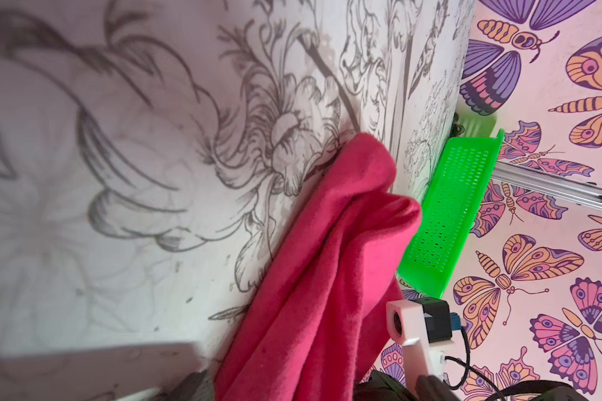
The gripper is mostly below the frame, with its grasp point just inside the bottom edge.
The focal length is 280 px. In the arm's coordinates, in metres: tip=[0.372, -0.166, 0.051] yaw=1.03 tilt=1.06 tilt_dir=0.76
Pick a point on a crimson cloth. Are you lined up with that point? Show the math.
Crimson cloth: at (310, 310)
Where the gripper would land if it went straight down: (271, 359)
Error right in the picture ≈ 0.022 m
Error up in the picture ≈ 0.004 m
Picture right, in the arm's axes = (cos(yaw), sin(yaw)) = (cos(1.03), sin(1.03)) = (0.515, 0.857)
Picture up, in the arm's axes = (-sin(yaw), cos(yaw)) = (-0.857, 0.515)
Move = error right · picture right + error up · picture up = 0.022 · (0.515, 0.857) + 0.004 · (-0.857, 0.515) = (0.008, 0.021) m
Target = tip + move = (0.372, -0.166) + (0.008, 0.021) = (0.380, -0.145) m
Distance to move = √(0.008² + 0.021²) = 0.022 m
Lined up (within 0.02 m)? 0.022 ≥ 0.02, so no
